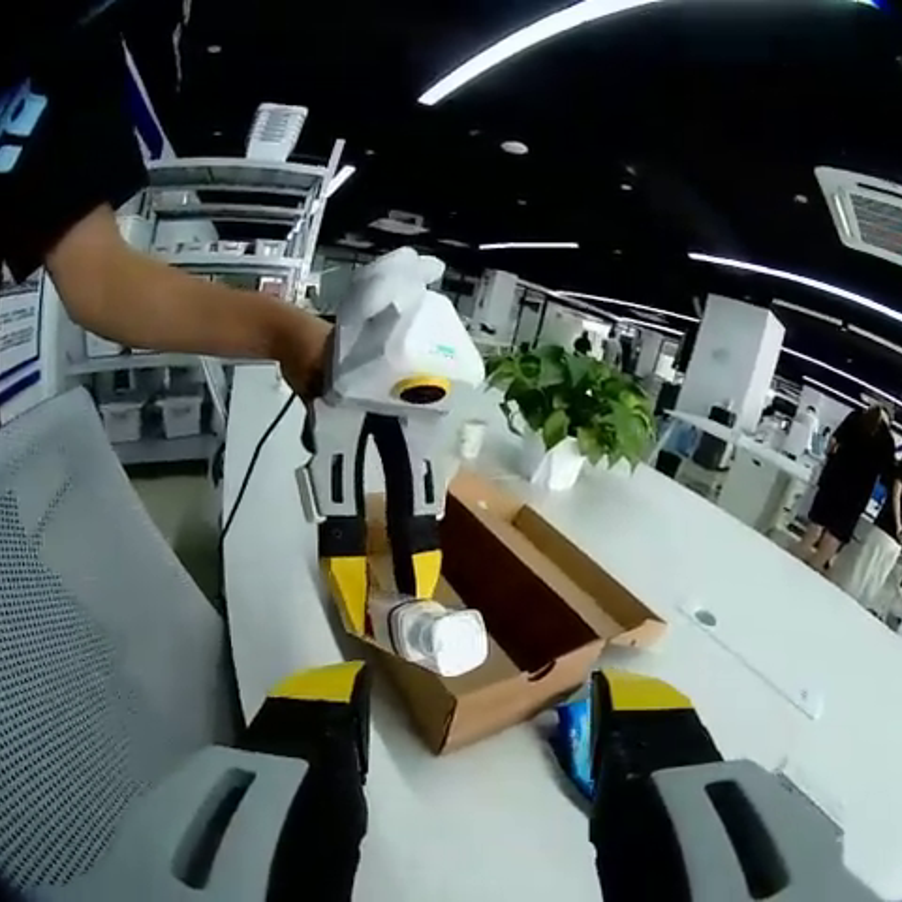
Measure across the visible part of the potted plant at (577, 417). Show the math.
Physical size ≈ 23.9 cm
Opposite edges: (555, 347), (591, 461)
Size in the image = sqrt((591 - 555)^2 + (461 - 347)^2) = 120 px
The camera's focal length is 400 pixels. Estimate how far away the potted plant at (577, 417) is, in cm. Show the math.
Distance from the camera = focal length * physical size / size in the image = 400 * 23.9 / 120 = 79.7 cm
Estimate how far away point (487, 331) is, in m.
5.876
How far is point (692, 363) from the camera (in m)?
4.982
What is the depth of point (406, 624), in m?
0.174
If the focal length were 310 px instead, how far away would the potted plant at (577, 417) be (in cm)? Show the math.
Distance from the camera = focal length * physical size / size in the image = 310 * 23.9 / 120 = 61.7 cm
